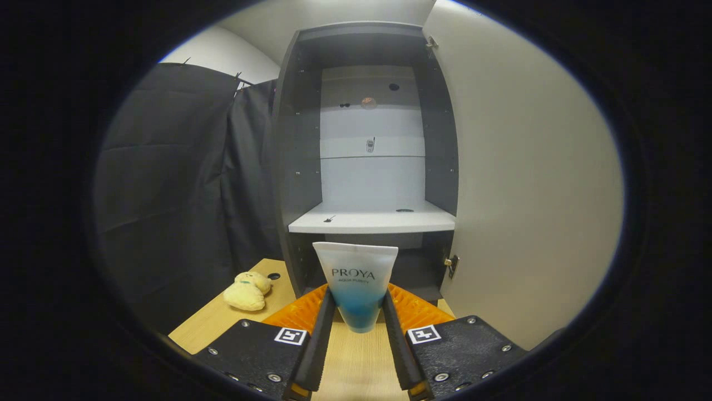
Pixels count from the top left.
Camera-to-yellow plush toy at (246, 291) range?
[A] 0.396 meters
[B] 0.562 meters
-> A
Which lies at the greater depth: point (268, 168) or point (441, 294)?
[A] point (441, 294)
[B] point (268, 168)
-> B
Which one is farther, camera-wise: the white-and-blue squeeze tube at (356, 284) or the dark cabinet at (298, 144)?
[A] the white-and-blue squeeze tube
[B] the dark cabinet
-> B
